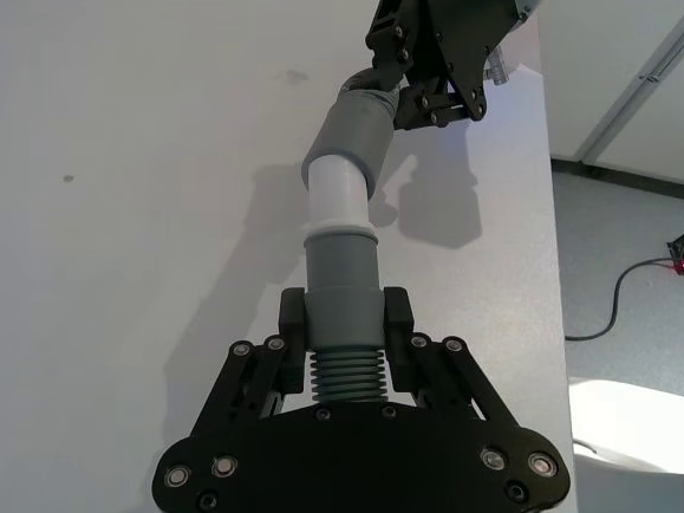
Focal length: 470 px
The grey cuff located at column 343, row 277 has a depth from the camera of 165 mm.
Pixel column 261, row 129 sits 352 mm from the camera.
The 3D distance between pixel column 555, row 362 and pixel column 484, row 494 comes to 218 mm.
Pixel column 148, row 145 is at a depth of 315 mm.
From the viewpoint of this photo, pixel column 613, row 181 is 1763 mm away.
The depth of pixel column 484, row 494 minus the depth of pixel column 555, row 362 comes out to -192 mm.
